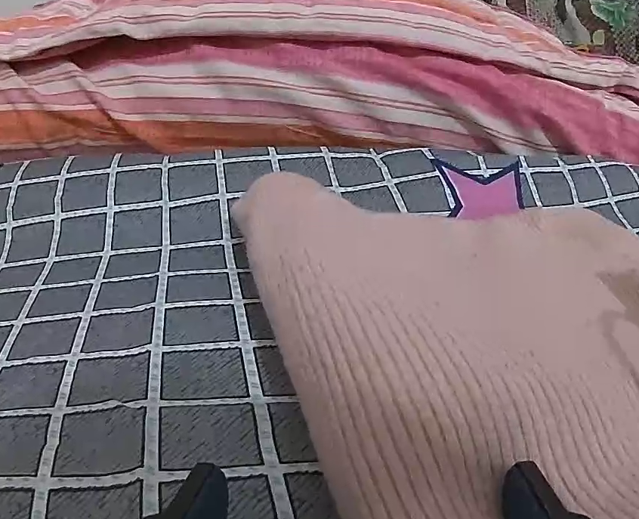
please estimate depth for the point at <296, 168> 36 centimetres
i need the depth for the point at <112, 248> 30 centimetres
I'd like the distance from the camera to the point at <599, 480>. 10 centimetres
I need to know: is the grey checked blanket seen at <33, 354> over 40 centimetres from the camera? No
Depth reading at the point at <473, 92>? 39 centimetres
